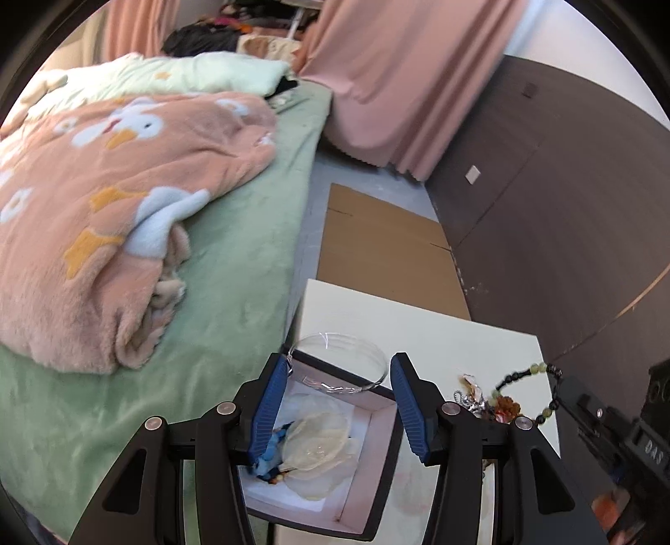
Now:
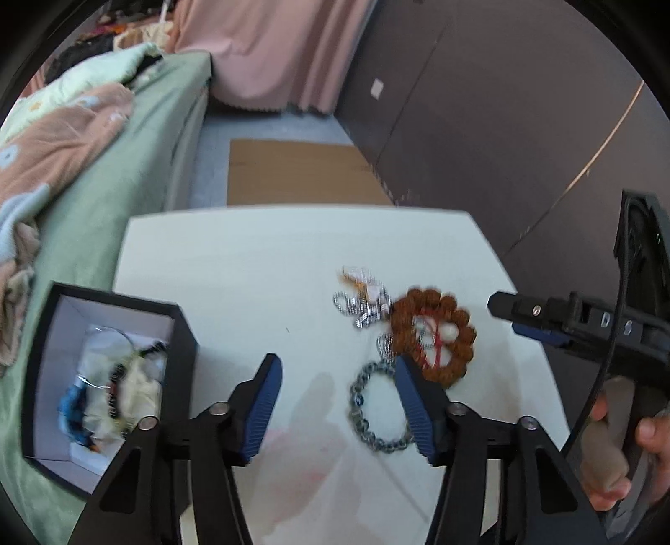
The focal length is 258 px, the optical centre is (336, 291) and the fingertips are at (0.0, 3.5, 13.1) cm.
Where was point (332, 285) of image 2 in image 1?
[452, 384]
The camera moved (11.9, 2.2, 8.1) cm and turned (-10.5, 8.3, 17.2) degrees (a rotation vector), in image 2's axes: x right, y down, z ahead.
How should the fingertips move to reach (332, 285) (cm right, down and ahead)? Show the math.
Match in image 1: (452, 384)
Lens distortion: too large to triangulate
Estimated depth ≈ 21.4 cm
Right of the camera = (x − centre x) × depth ÷ focal length = (332 − 336) × 21.4 ÷ 258 = -0.3 cm
Down from the camera = (y − centre y) × depth ÷ focal length = (285 − 291) × 21.4 ÷ 258 = -0.5 cm
From the fingertips = (right, down, depth) − fingertips = (-0.3, -0.5, 21.4) − (0.0, 3.5, 13.1) = (-0.3, -4.0, 8.3) cm
Between the fingers? no
